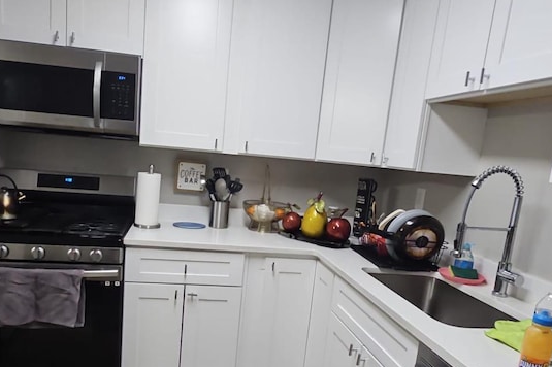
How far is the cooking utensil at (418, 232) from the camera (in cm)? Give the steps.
Opposite edges: (385, 232), (444, 232)
Actual size ~ 27.9 cm
Size in the image = 444 - 385 = 59 px
Focal length ~ 430 px
Depth = focal length * actual size / size in the image = 430 * 27.9 / 59 = 203.3 cm
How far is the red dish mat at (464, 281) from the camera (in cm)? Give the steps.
Opposite edges: (439, 274), (485, 279)
Actual size ~ 20.8 cm
Size in the image = sqrt((485 - 439)**2 + (279 - 274)**2) = 46 px
Depth = focal length * actual size / size in the image = 430 * 20.8 / 46 = 194.4 cm
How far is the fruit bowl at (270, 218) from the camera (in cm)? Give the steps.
Opposite edges: (243, 203), (291, 211)
Actual size ~ 30.5 cm
Size in the image = sqrt((291 - 243)**2 + (211 - 203)**2) = 49 px
Depth = focal length * actual size / size in the image = 430 * 30.5 / 49 = 267.7 cm
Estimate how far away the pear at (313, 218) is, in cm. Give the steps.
Opposite edges: (321, 193), (309, 238)
Actual size ~ 27.2 cm
Size in the image = sqrt((321 - 309)**2 + (238 - 193)**2) = 47 px
Depth = focal length * actual size / size in the image = 430 * 27.2 / 47 = 248.9 cm
